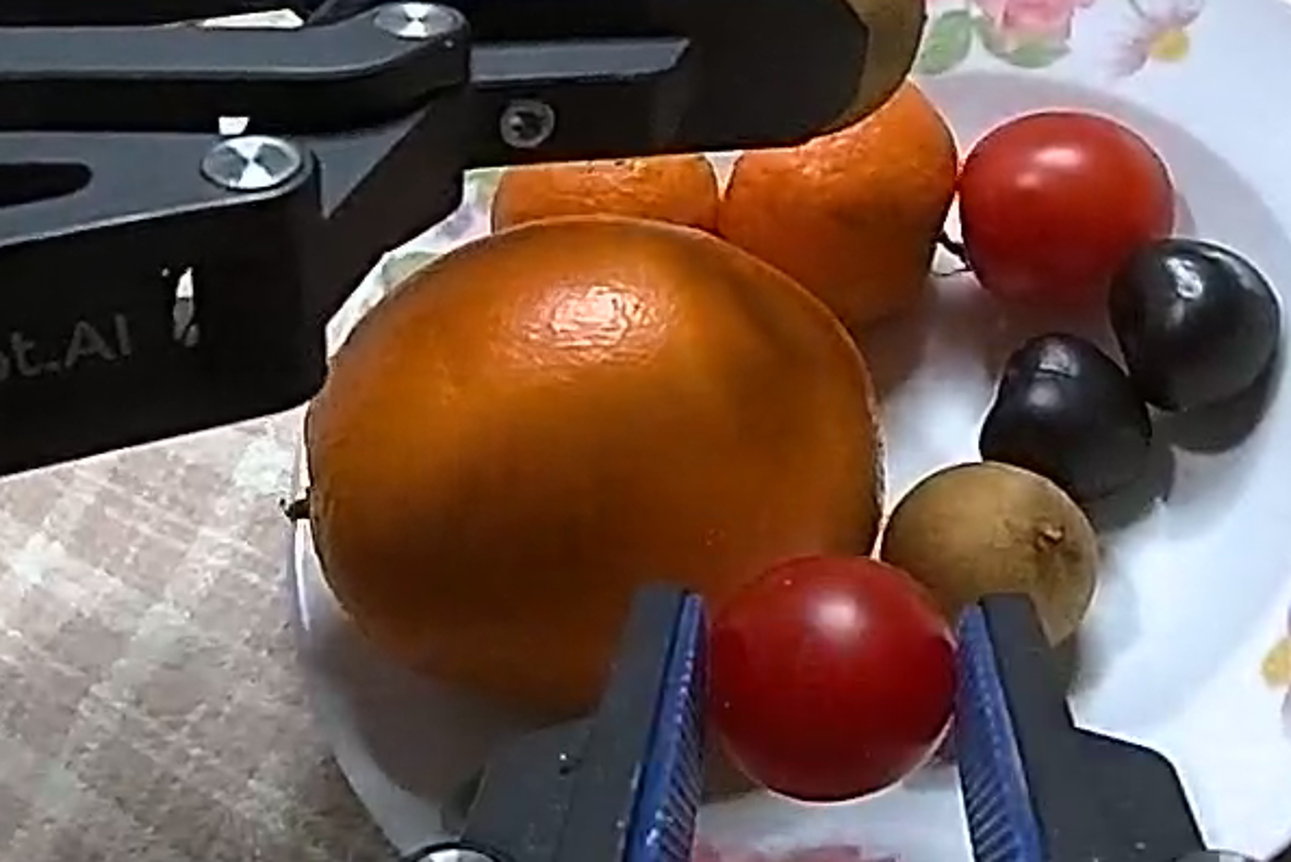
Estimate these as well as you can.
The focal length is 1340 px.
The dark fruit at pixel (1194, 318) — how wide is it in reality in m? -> 0.024 m
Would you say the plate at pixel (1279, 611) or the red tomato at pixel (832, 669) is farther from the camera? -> the plate
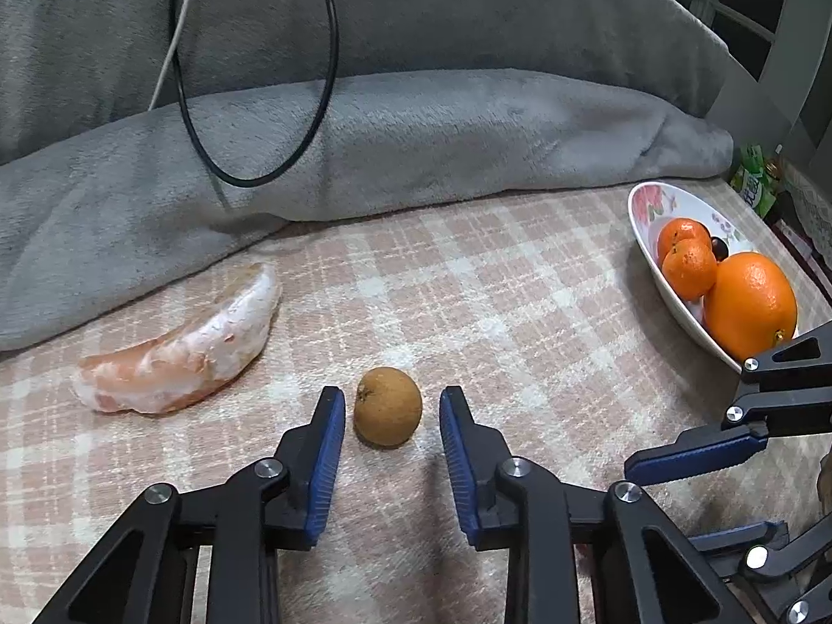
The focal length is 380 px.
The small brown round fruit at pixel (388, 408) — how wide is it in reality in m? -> 0.023 m
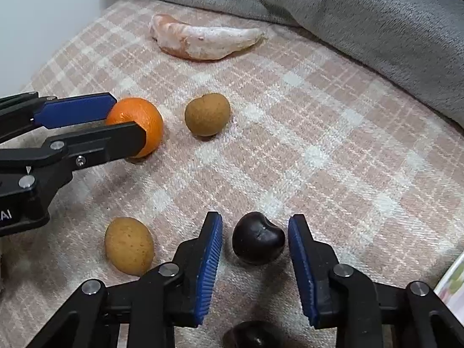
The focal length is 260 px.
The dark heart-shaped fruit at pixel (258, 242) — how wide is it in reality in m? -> 0.024 m
